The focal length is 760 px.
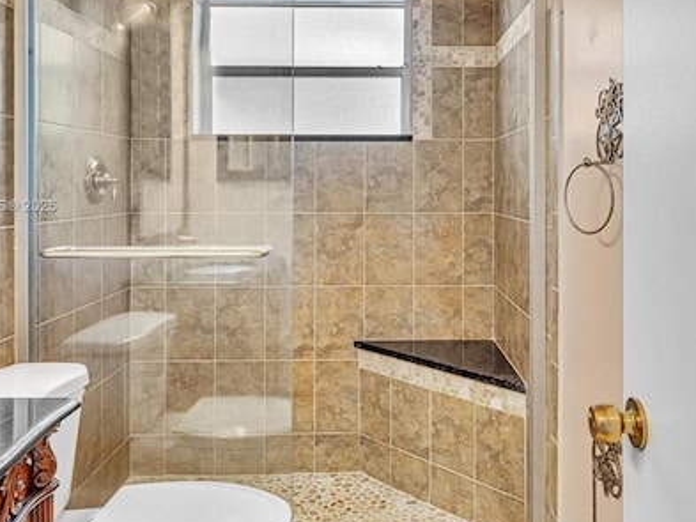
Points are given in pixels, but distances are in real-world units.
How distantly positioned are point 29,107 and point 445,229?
1.78 meters

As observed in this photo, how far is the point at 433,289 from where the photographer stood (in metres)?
3.42

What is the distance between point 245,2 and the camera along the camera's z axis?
225 centimetres

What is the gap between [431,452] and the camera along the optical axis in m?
3.10

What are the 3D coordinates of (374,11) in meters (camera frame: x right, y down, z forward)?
(0.12, -1.16, 3.44)

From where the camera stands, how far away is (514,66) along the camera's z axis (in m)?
2.73

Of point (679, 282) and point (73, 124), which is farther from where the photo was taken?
point (73, 124)

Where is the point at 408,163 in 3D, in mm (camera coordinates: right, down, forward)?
(271, -437, 3365)

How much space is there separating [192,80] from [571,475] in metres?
1.55

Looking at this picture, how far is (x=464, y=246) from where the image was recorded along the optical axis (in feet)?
11.1

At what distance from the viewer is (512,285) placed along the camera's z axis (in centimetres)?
287

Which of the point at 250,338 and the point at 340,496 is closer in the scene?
the point at 250,338

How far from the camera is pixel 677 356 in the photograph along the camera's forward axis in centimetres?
73

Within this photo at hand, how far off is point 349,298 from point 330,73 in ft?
3.42

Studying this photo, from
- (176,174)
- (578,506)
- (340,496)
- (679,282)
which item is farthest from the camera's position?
(340,496)

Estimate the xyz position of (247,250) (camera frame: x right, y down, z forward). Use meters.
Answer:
(-0.30, -0.03, 2.31)

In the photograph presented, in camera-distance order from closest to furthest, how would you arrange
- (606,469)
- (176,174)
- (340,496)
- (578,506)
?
1. (606,469)
2. (578,506)
3. (176,174)
4. (340,496)

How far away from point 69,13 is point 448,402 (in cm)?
193

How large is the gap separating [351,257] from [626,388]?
2556 millimetres

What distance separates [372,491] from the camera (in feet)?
10.7

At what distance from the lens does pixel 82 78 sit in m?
2.31

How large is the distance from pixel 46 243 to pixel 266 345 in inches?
29.0

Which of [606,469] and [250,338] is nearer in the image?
[606,469]
